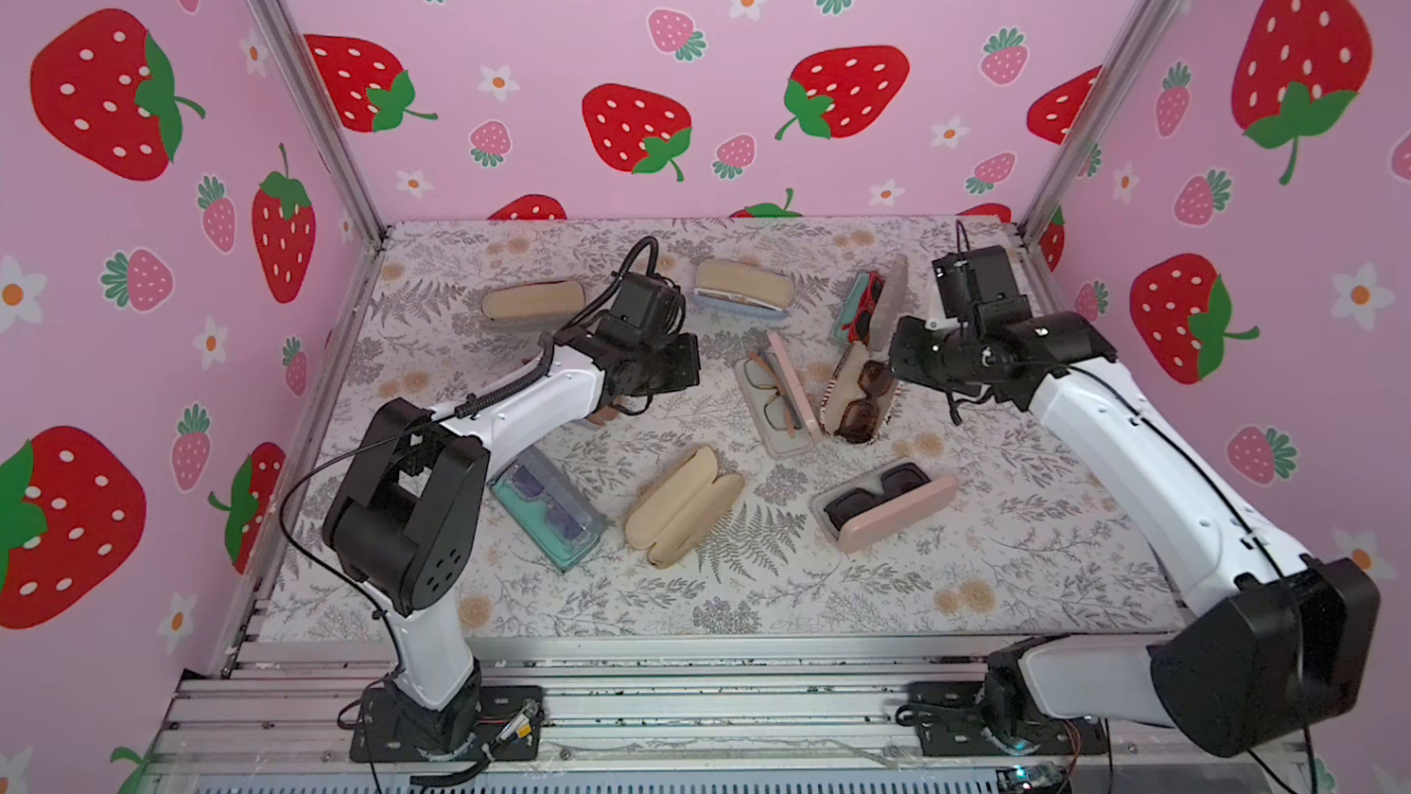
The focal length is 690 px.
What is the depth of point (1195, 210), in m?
0.887
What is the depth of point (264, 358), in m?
0.985
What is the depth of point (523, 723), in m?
0.744
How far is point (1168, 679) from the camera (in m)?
0.458
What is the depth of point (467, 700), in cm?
66.5
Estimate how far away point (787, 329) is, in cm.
109.8
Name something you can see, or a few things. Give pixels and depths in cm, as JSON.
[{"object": "pink case black sunglasses", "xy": [854, 514], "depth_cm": 82.0}, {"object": "tan woven glasses case", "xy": [690, 500], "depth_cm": 91.3}]
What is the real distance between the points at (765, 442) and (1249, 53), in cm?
74.6
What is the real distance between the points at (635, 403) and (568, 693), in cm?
37.7
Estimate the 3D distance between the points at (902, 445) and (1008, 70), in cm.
58.5
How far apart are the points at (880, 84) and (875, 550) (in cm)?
67.6
